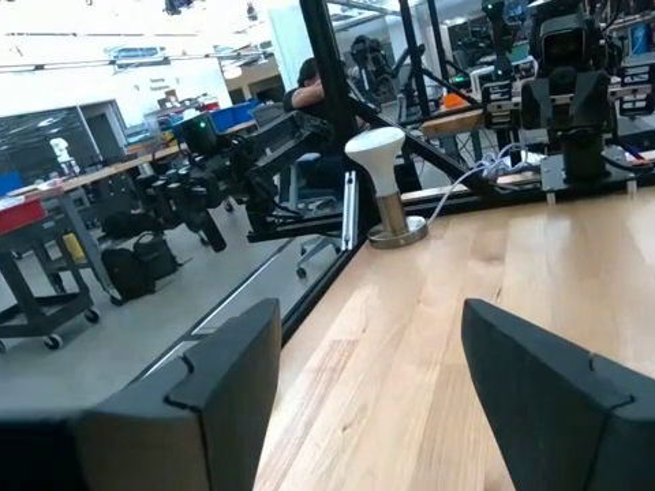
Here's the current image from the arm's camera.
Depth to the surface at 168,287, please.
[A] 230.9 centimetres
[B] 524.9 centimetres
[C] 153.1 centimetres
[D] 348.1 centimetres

[D] 348.1 centimetres

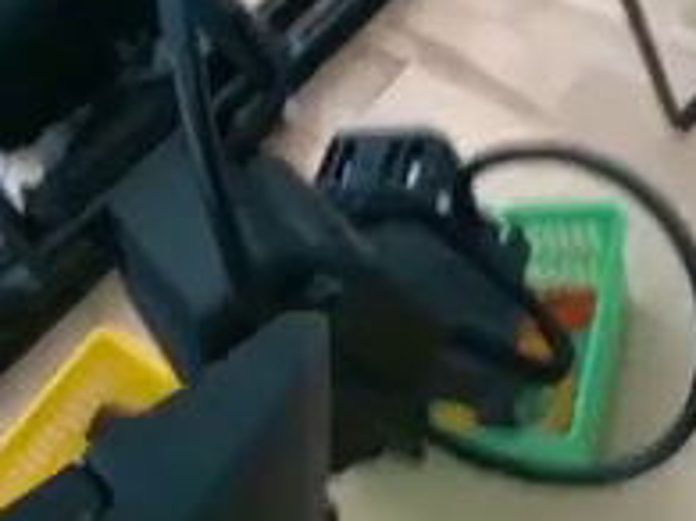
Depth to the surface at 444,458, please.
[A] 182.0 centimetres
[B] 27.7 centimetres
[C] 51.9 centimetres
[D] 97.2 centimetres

[C] 51.9 centimetres

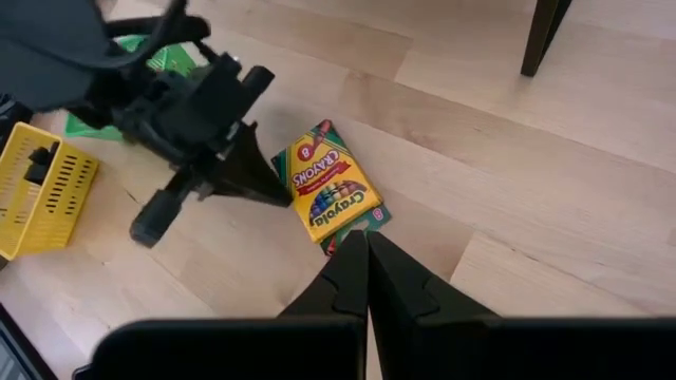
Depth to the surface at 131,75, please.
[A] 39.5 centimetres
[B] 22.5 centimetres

[B] 22.5 centimetres

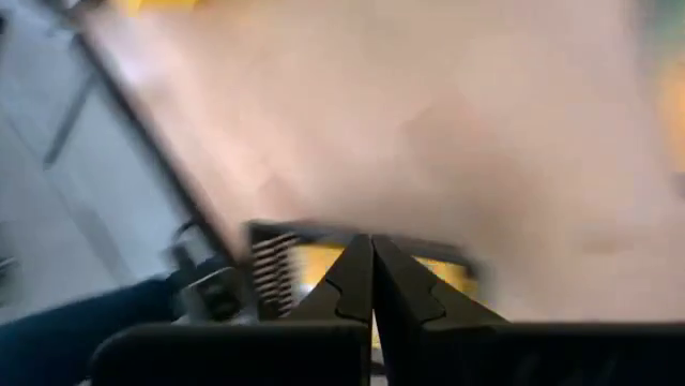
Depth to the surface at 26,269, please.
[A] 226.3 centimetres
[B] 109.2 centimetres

[A] 226.3 centimetres

